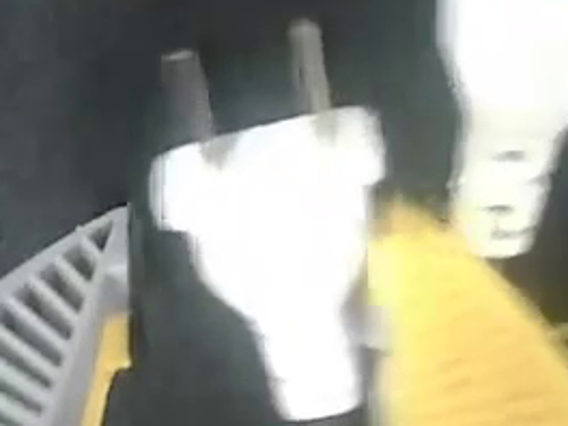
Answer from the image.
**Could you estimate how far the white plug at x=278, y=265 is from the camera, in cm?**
11.1 cm

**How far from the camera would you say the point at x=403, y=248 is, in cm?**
11.5 cm

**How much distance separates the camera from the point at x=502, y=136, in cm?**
11.3 cm

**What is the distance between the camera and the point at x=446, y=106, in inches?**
4.6 in

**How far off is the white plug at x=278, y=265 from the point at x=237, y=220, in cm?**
0.7 cm

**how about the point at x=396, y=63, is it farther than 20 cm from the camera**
no

